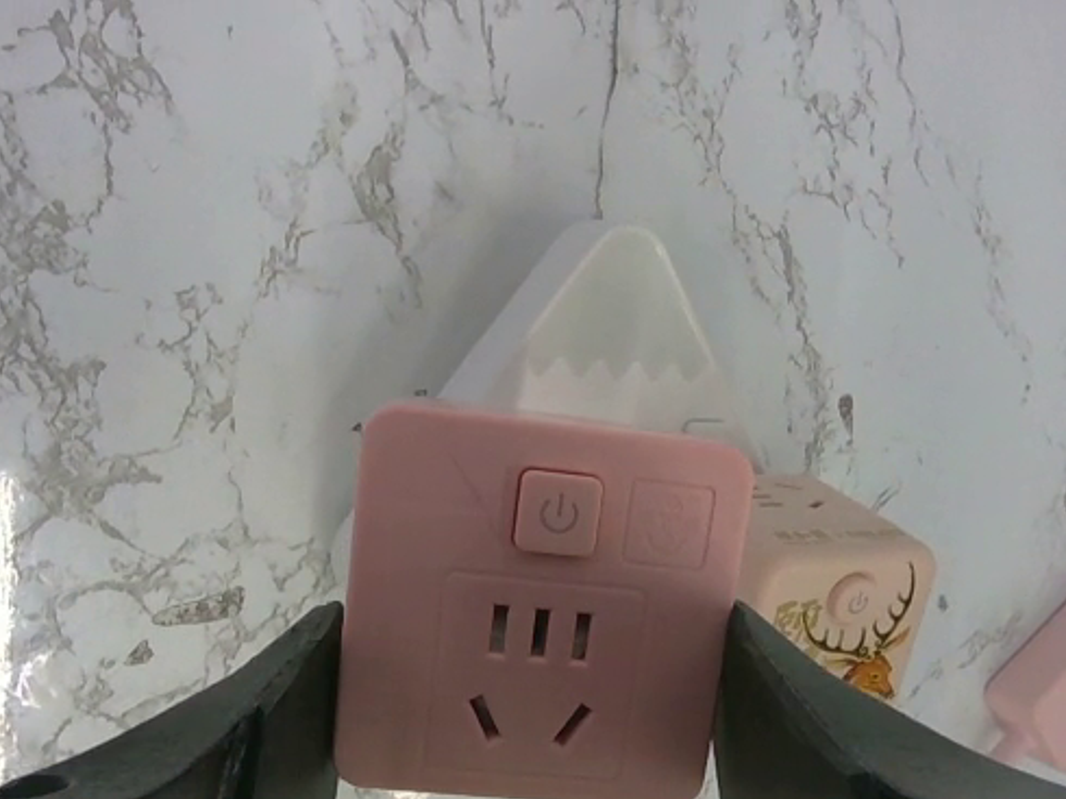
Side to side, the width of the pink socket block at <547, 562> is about 0.057 m.
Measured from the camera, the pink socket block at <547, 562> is 0.126 m away.
